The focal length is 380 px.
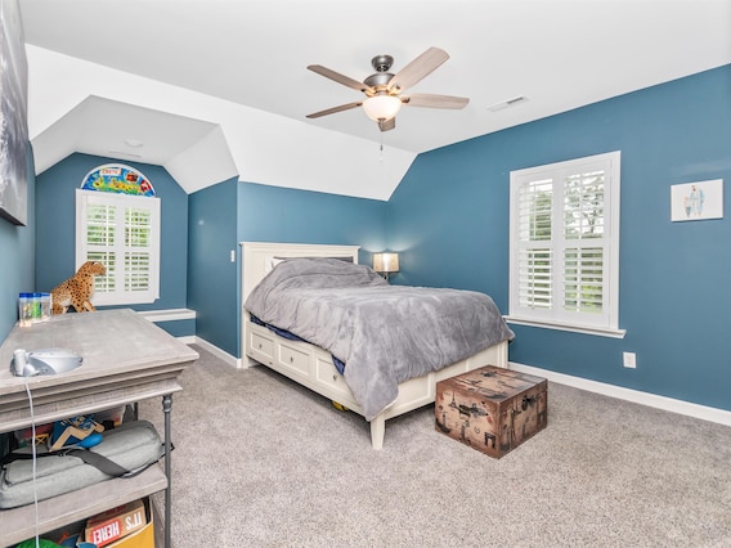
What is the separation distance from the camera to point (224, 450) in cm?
224

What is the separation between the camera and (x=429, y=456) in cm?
225

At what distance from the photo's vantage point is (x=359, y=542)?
5.10 ft

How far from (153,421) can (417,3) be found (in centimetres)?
315

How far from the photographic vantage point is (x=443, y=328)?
279 cm

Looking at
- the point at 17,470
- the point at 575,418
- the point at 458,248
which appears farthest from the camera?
the point at 458,248

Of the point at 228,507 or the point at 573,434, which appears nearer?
the point at 228,507

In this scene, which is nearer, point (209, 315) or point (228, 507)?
point (228, 507)

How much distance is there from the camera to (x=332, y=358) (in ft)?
8.52

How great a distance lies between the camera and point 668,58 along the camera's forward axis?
8.91ft

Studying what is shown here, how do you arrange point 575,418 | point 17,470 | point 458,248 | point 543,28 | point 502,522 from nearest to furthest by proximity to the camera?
point 17,470 → point 502,522 → point 543,28 → point 575,418 → point 458,248

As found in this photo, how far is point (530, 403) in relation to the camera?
2475 mm

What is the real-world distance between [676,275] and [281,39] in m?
3.36

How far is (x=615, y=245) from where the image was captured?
3.28 meters

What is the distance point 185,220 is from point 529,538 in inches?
197

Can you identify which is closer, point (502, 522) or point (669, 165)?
point (502, 522)

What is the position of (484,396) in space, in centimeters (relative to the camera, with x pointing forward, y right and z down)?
(230, 71, 74)

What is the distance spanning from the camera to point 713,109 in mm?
2857

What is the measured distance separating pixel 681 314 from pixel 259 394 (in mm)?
3399

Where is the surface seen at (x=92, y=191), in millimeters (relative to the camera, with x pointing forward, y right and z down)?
(4283, -3209, -972)

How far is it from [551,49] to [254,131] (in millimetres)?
2569

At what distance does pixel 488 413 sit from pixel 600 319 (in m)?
1.80

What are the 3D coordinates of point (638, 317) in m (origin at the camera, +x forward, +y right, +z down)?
(3.20, 2.23, 0.35)
